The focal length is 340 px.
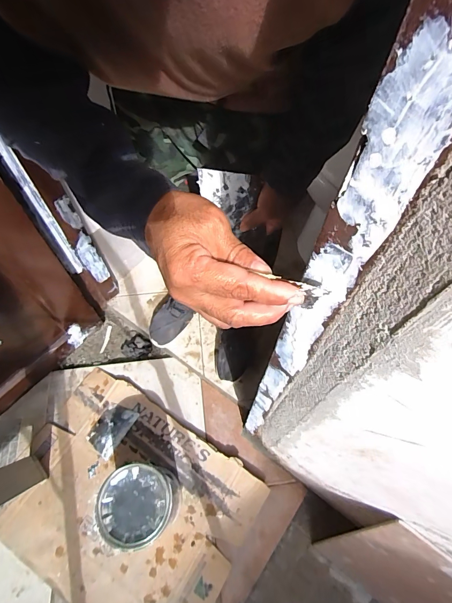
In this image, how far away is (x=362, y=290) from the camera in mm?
230

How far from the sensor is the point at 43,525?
2.953 feet

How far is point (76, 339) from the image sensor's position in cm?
110.0

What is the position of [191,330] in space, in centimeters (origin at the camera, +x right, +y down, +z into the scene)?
(-11.7, 9.9, 114.7)

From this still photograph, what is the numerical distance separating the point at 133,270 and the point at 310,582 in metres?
1.093

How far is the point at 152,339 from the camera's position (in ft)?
3.514

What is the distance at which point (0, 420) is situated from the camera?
1018mm

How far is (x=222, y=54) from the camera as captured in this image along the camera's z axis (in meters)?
0.267

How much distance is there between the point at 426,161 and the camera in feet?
0.480

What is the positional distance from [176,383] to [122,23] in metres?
0.967

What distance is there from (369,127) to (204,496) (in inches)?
39.36

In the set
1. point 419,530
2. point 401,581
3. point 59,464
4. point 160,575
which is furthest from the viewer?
point 59,464

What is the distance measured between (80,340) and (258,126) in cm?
90.4

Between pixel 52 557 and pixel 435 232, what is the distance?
1.111 meters

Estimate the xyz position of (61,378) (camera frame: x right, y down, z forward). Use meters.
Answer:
(-0.527, 0.247, 1.083)

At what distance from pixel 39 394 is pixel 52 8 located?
1.066m

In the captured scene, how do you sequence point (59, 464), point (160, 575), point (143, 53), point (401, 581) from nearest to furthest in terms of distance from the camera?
1. point (143, 53)
2. point (401, 581)
3. point (160, 575)
4. point (59, 464)

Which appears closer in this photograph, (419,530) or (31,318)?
(419,530)

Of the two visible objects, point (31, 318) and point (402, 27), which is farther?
point (31, 318)

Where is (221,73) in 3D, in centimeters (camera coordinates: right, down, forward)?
(-0.4, -20.4, 30.2)

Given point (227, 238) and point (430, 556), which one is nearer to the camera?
point (227, 238)

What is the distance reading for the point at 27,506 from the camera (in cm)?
90.8

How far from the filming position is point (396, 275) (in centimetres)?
19.8
